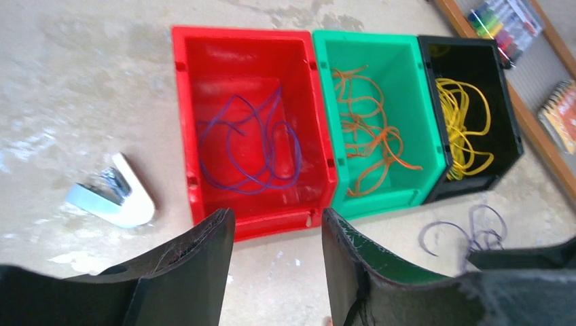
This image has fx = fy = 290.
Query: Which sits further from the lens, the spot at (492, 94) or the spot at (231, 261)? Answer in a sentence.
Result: The spot at (492, 94) is further away.
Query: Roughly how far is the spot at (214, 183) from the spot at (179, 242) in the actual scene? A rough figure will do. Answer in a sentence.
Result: The distance is about 8 in.
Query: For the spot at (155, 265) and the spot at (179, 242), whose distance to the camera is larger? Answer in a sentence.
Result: I'd go with the spot at (179, 242).
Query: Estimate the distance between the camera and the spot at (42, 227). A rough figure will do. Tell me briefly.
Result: Close to 10 in.
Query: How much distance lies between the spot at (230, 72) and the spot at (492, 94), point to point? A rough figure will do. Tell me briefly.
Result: About 12 in apart.
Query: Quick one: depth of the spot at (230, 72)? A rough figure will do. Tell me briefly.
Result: Roughly 12 in.
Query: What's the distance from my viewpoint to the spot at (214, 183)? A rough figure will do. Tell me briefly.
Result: About 11 in.
